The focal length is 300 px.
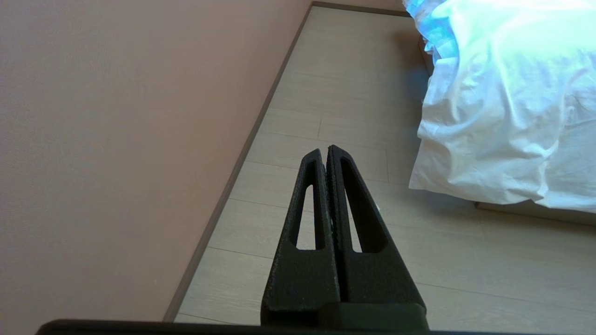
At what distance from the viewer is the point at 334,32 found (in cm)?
234.1

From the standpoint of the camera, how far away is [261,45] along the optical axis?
122.7cm

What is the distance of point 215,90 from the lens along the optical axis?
2.718 ft

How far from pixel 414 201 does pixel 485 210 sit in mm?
251

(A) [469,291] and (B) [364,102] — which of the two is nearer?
(A) [469,291]

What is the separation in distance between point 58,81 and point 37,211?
0.148 metres

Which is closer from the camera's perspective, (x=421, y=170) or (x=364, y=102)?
(x=421, y=170)

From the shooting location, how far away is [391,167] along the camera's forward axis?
48.70 inches

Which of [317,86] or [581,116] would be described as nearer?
[581,116]

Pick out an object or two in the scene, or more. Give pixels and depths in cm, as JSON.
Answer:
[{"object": "duvet", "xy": [507, 102], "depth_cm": 72.8}]

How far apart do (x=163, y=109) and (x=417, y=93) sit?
146.8 cm

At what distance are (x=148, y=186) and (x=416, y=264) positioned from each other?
2.528 ft

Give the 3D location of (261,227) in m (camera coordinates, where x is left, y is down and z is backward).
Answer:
(0.120, 0.179, -0.997)

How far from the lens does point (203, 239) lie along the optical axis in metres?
0.894

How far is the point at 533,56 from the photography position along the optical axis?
71.5 centimetres

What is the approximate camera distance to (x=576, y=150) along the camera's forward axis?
747 millimetres

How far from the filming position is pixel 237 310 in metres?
0.801

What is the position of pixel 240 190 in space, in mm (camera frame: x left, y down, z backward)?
(207, 67, -1105)
